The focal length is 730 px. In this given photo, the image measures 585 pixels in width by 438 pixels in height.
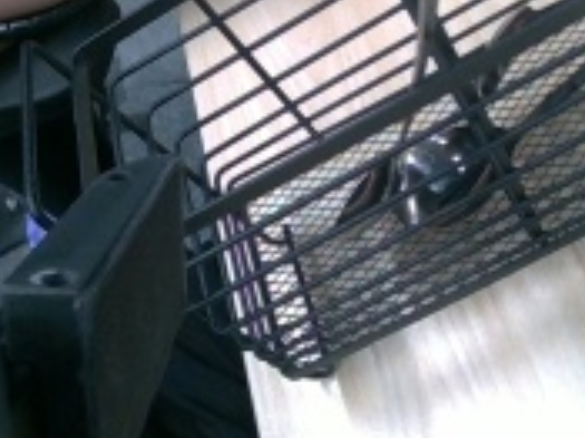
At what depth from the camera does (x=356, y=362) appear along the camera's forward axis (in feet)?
0.91

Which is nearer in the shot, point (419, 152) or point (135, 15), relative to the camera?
point (135, 15)

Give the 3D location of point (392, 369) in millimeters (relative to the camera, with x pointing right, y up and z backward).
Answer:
(37, -54, -270)

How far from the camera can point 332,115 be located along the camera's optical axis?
1.077 feet

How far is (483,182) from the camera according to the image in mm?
239

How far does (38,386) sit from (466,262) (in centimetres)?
20.3

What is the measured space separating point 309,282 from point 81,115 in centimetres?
12.3

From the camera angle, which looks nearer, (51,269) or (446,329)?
(51,269)

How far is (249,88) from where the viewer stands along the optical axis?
0.36 m

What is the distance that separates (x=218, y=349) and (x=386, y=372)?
0.17m

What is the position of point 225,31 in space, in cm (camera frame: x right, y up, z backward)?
(-2.0, 5.7, -21.8)

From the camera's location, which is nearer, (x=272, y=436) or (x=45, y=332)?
(x=45, y=332)

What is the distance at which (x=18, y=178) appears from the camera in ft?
1.62

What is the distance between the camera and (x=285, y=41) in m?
0.36

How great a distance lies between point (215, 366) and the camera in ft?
1.35

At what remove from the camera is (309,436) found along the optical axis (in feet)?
0.90

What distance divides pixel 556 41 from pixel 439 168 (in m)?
0.09
